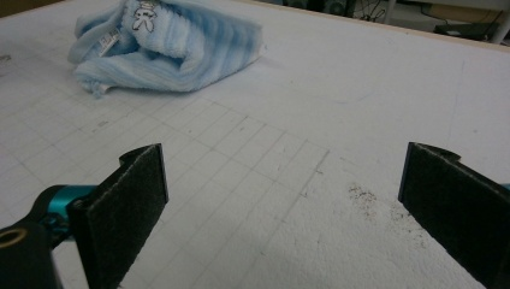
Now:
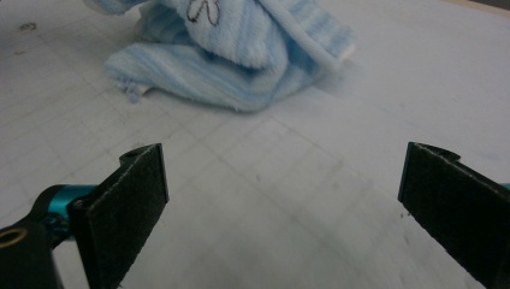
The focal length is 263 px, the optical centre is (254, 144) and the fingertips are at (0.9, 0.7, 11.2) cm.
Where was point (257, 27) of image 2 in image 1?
[180, 31]
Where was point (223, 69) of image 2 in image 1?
[160, 62]
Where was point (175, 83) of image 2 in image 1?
[127, 77]
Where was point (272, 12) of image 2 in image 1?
[193, 20]
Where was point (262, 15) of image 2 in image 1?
[185, 23]
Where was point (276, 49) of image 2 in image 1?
[193, 43]
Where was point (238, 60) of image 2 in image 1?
[167, 53]
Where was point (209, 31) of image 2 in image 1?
[147, 35]
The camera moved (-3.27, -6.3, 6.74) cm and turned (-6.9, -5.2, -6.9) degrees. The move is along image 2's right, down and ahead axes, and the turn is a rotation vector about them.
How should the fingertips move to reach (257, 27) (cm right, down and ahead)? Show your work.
In image 1: (180, 31)
Lens distortion: small
Corrected for the turn = (180, 31) rotated by (6.9, 5.2, 6.9) degrees = (218, -13)
Shift in y = -13 - 27 = -40 px
Pixels from centre = -13 - 144 = -157 px
Depth = (focal length * move down - pixels from centre * move ahead) / shift = (263 * (-6.3) - (-157) * 6.74) / (-40) = (-1656.9 - (-1058.18)) / (-40) = -598.72 / (-40) = 15.0 cm
Right of the camera = (x - centre x) * depth / focal length = (257 - 254) * 15.0 / 263 = 0.2 cm
Down from the camera = (y - centre y) * depth / focal length = (27 - 144) * 15.0 / 263 = -6.7 cm
From the fingertips = (right, down, depth) - fingertips = (0.2, -6.7, 15.0) - (0.9, 0.7, 11.2) = (-0.7, -7.4, 3.8) cm
Between the fingers? no
